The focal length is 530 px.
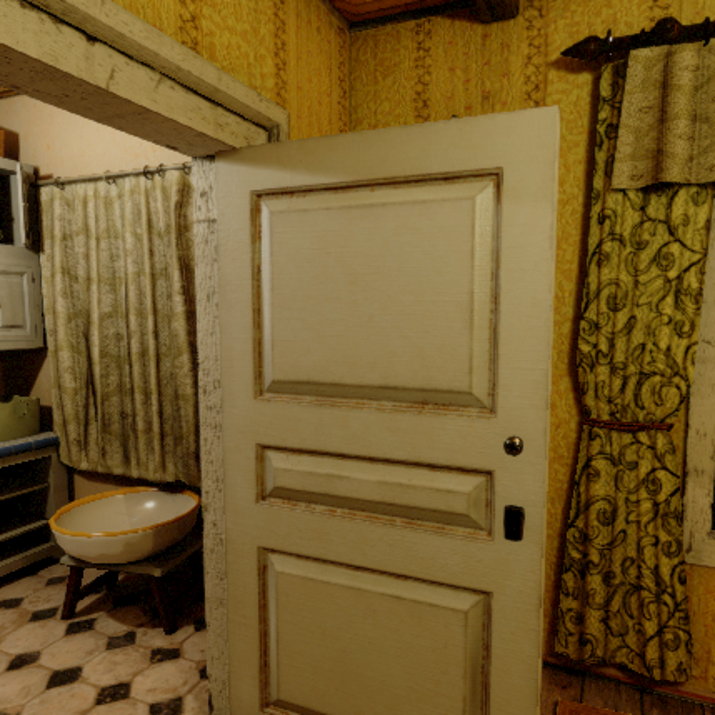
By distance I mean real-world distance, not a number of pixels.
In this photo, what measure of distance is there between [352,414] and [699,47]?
5.72ft

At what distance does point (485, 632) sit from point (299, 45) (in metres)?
2.24

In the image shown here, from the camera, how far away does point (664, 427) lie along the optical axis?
1.96 meters

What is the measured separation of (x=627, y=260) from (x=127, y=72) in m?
1.73

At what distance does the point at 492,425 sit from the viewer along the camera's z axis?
149 centimetres

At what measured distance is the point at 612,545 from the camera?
206 cm

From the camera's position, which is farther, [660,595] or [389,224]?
[660,595]

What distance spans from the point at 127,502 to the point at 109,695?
1.10m

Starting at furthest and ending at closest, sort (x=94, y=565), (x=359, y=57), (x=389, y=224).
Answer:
(x=94, y=565) → (x=359, y=57) → (x=389, y=224)

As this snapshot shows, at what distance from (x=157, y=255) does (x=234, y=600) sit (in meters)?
1.90

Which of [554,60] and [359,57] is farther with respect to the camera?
[359,57]

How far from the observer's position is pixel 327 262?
5.55 feet

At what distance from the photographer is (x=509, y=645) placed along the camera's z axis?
1.51m

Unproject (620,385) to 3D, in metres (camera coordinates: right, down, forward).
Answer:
(1.04, 0.11, 2.01)

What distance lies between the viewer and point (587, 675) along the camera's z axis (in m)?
2.24

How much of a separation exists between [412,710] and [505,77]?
7.93ft

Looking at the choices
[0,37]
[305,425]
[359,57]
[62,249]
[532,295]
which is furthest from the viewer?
[62,249]

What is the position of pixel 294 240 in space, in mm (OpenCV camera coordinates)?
(-193, -372, 1741)

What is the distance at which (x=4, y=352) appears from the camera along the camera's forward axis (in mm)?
3828

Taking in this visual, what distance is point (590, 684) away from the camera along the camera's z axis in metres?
2.19

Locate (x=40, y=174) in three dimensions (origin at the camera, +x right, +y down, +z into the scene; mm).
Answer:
(-1942, -1134, 3533)

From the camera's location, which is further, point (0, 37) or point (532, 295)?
point (532, 295)

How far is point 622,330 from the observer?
1.98 metres
